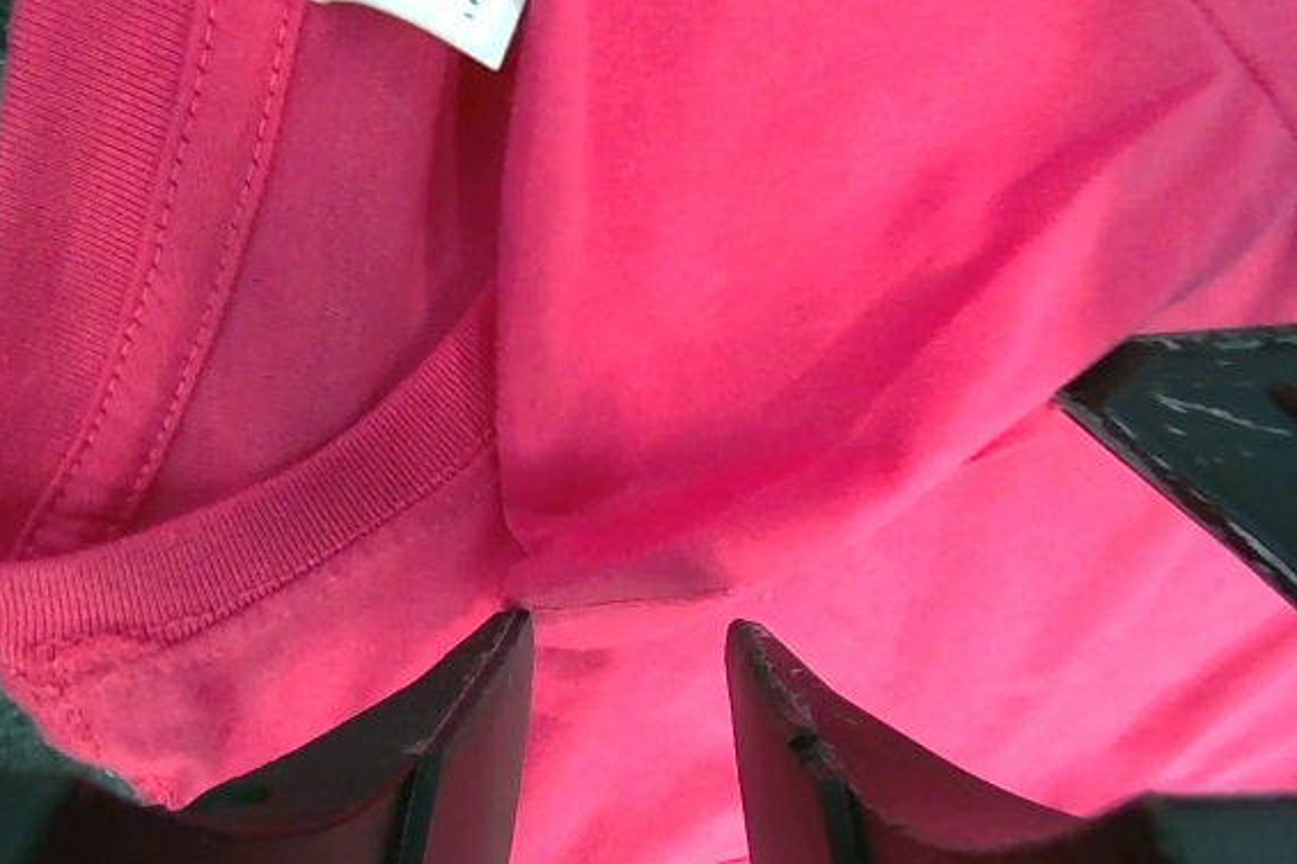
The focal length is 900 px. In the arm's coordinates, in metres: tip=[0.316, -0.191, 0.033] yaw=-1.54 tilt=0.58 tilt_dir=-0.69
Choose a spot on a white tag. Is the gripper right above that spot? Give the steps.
White tag: at (466, 8)
Going straight down, the gripper lands at: (609, 621)
Offset right in the picture: about -0.020 m
Offset up in the picture: about 0.093 m
Picture right, in the arm's axes = (cos(yaw), sin(yaw)) = (cos(-1.54), sin(-1.54)) = (0.031, -1.000)
Picture up, in the arm's axes = (-sin(yaw), cos(yaw)) = (1.000, 0.031)
Move = offset right * picture right + offset up * picture up = -0.020 * (0.031, -1.000) + 0.093 * (1.000, 0.031) = (0.092, 0.023) m
Target = tip + move = (0.316, -0.191) + (0.092, 0.023) = (0.408, -0.168) m
Length of the move = sqrt(0.092^2 + 0.023^2) = 0.095 m
Lined up (within 0.02 m)? 0.095 >= 0.02, so no
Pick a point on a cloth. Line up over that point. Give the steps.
Cloth: at (674, 326)
Going straight down, the gripper lands at: (609, 621)
Offset right in the picture: about 0.015 m
Offset up in the picture: about 0.049 m
Picture right, in the arm's axes = (cos(yaw), sin(yaw)) = (cos(-1.54), sin(-1.54)) = (0.031, -1.000)
Picture up, in the arm's axes = (-sin(yaw), cos(yaw)) = (1.000, 0.031)
Move = offset right * picture right + offset up * picture up = 0.015 * (0.031, -1.000) + 0.049 * (1.000, 0.031) = (0.049, -0.013) m
Target = tip + move = (0.316, -0.191) + (0.049, -0.013) = (0.365, -0.204) m
Length of the move = sqrt(0.049^2 + (-0.013)^2) = 0.051 m
Lined up to begin with (within 0.02 m)? 0.051 >= 0.02, so no
